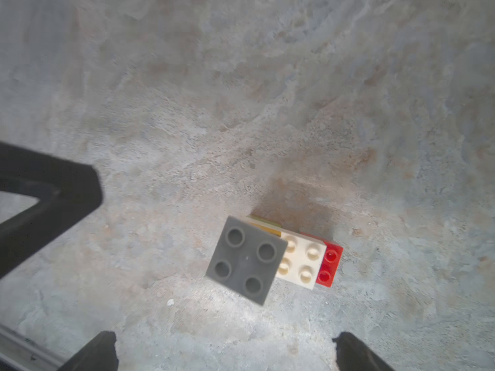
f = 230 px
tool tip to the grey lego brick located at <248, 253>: 4 cm
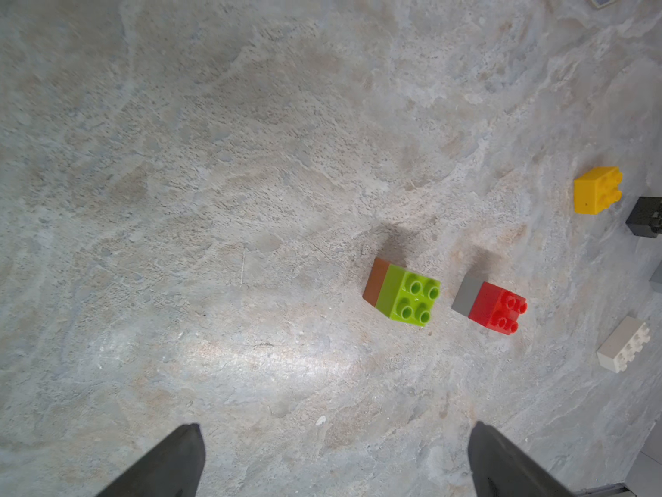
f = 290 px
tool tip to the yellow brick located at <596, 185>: 31 cm
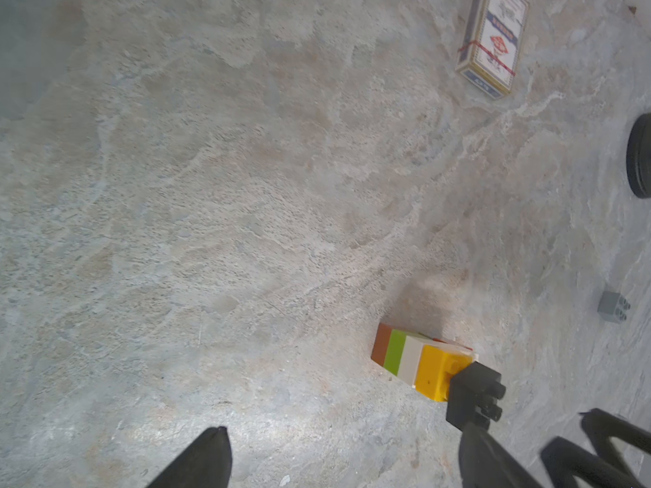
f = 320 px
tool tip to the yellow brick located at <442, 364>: 13 cm
